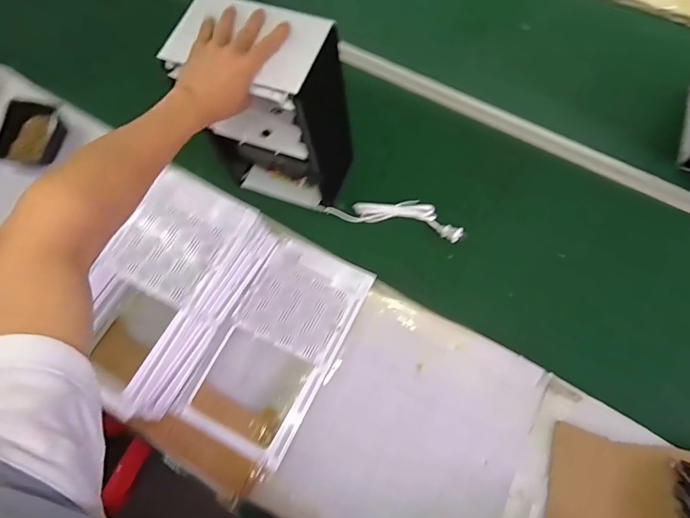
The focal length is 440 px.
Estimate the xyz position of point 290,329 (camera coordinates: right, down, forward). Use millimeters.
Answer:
(-94, 121, 764)

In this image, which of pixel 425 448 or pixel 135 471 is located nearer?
pixel 425 448

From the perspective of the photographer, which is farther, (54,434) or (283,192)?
(283,192)

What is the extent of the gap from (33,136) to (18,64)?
19.2cm

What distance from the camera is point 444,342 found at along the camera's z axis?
742 mm

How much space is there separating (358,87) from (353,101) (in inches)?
1.03

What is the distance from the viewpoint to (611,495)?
2.117 feet

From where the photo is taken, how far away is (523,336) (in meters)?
0.959

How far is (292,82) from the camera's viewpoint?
21.64 inches

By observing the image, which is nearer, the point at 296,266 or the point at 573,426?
the point at 573,426

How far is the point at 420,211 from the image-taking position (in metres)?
0.829

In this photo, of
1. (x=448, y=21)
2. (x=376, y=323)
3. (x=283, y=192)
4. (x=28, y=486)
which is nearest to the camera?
(x=28, y=486)

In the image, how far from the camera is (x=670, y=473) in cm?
63.4

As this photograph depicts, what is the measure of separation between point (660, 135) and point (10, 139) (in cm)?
146.4

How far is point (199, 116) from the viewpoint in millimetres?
513

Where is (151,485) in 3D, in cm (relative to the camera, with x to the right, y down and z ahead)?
(-58.6, 68.5, 136.7)

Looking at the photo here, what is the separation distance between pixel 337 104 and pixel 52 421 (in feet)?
1.915

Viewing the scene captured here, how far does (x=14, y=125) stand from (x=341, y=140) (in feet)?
2.395

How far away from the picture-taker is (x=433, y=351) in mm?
736

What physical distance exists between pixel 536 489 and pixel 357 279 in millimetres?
433

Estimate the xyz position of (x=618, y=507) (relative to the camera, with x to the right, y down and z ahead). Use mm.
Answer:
(405, 367, 639)

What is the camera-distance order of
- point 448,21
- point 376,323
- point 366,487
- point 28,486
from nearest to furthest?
1. point 28,486
2. point 366,487
3. point 376,323
4. point 448,21

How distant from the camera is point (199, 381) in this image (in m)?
0.745
